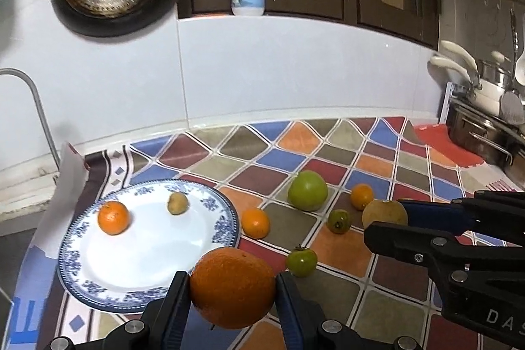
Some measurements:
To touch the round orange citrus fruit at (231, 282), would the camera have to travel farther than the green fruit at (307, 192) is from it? no
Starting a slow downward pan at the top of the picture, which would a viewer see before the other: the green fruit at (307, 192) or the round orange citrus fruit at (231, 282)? the green fruit
